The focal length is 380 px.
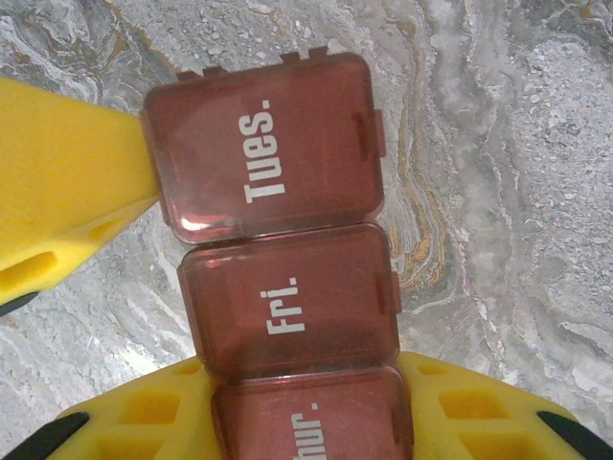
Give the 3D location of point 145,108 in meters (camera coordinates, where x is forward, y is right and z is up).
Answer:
(0.068, -0.030, 0.022)

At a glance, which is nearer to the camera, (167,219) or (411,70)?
(167,219)

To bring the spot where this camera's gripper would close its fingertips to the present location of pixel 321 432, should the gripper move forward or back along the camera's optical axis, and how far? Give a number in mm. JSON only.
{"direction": "back", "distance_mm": 19}

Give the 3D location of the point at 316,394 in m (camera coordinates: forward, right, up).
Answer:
(0.073, 0.002, -0.032)

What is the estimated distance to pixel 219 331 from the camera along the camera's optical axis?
0.239ft

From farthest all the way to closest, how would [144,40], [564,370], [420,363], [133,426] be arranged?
[144,40] > [564,370] > [420,363] > [133,426]

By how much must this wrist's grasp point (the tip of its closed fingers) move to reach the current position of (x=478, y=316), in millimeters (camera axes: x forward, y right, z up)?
(70, 74, -2)

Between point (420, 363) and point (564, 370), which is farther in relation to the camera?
point (564, 370)

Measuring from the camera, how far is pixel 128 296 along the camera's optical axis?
175 millimetres

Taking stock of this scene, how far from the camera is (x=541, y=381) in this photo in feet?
0.524

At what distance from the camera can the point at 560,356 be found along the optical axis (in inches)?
6.28

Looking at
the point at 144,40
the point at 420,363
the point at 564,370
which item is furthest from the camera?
the point at 144,40

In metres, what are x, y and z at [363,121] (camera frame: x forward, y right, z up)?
(0.067, 0.010, 0.020)

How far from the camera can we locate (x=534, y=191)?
164 millimetres

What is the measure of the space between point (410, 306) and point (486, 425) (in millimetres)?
108

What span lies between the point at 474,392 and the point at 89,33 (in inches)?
8.71

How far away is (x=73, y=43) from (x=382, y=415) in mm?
215

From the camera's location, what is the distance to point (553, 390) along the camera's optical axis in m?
0.159

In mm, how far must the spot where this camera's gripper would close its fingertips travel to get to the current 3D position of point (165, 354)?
106

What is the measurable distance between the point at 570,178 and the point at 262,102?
15.7 centimetres

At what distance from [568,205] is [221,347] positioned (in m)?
0.162

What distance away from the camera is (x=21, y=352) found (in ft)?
0.583

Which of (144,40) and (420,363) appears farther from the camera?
(144,40)

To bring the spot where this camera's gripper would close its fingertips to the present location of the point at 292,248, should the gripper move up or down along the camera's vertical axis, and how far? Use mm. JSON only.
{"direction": "up", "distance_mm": 32}

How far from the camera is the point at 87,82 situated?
0.182 m

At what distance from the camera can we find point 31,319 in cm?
17.8

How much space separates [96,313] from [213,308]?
5.29 inches
